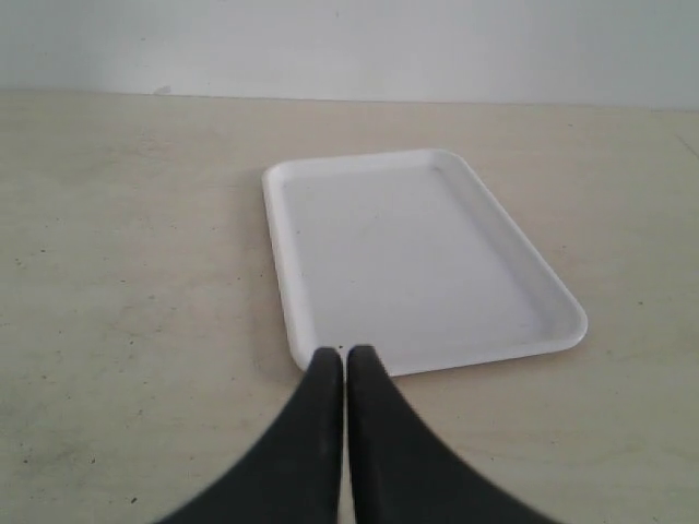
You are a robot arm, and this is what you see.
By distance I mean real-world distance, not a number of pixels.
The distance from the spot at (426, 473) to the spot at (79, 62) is 28.1 inches.
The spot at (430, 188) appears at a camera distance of 20.1 inches.
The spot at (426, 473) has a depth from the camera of 2.7 inches.
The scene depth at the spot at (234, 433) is 11.7 inches.
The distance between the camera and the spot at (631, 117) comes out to 25.9 inches.
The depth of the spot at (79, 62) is 25.7 inches.
